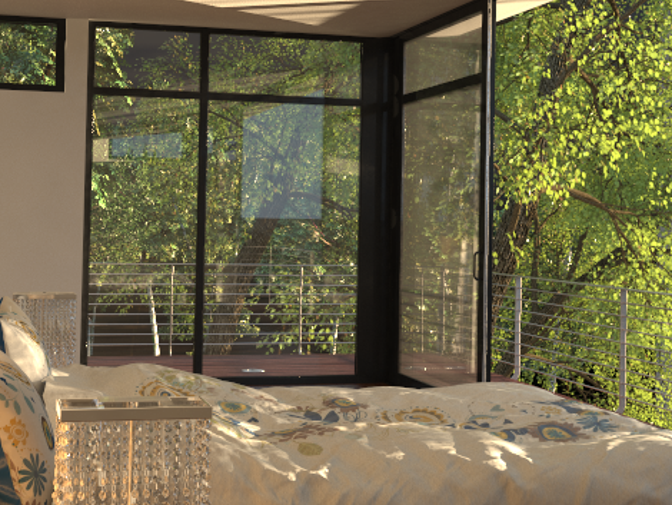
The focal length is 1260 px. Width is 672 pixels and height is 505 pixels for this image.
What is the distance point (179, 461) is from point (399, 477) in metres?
0.99

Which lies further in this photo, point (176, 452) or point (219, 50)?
point (219, 50)

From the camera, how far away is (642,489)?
9.98ft

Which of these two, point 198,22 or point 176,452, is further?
point 198,22

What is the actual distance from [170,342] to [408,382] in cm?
165

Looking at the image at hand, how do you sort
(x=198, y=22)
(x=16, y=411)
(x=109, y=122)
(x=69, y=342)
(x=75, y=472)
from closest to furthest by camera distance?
(x=75, y=472)
(x=16, y=411)
(x=69, y=342)
(x=198, y=22)
(x=109, y=122)

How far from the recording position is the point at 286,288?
29.4ft

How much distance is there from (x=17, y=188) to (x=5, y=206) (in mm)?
147

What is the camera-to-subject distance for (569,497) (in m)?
3.00

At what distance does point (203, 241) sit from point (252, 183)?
526 mm

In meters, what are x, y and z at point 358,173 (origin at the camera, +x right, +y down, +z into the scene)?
(0.16, -0.57, 9.06)

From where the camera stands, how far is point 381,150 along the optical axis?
29.8 ft

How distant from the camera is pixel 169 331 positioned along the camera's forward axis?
8.75m

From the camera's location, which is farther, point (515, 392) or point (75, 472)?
point (515, 392)

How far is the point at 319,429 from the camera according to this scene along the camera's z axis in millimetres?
3283

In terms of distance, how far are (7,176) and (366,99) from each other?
256 cm

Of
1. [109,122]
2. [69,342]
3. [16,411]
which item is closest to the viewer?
[16,411]

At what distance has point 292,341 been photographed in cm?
897

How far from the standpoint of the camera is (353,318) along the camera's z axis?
909 cm

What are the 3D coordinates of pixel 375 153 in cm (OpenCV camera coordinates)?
(28, -71, 908)

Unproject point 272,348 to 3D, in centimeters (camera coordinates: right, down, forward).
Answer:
(-45, 67, 894)

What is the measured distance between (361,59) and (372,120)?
45cm

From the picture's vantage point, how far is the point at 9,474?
272 centimetres
